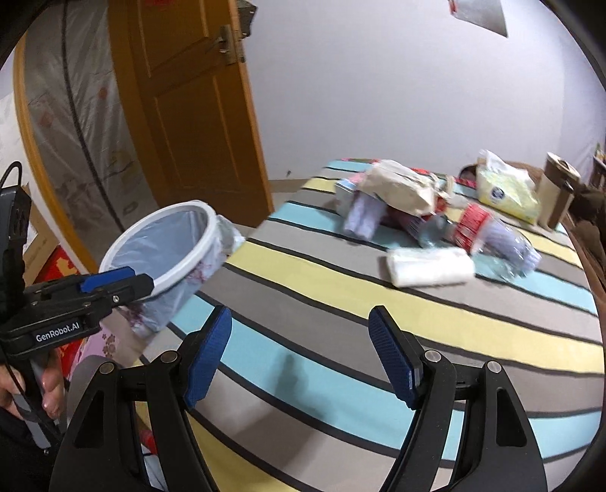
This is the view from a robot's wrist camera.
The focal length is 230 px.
What's the distance to point (427,383) from the camera position? Use centimeters.
The depth of point (427,383) is 5.8 cm.

Depth estimate for the white packet near (430,267), please. Use centimeters.
The depth of the white packet near (430,267) is 21.1 cm.

Is the plastic bottle near (492,237) set back farther from the camera than point (122,352)? (yes/no)
No

Is the separation between point (289,432) and the camera under 30 cm? (yes/no)
Yes

Judging from the image, how far is the white packet near (430,267) from the plastic bottle near (492,237)? Use centimeters.
The segment joining the white packet near (430,267) and the plastic bottle near (492,237) has a length of 13.5 cm.

In this picture, how far from the camera is point (138,186)? Use centimeters.
The camera is separated from point (138,186) by 130.0 cm.

Work out how far point (317,101) is from the camera's viewpoint. Use centimeters.
Relative to the camera, point (317,101) sits at a depth of 107.4 cm.

What is the depth value of point (448,113)? Use centimeters.
From the look of it, point (448,113) is 91.5 cm from the camera.

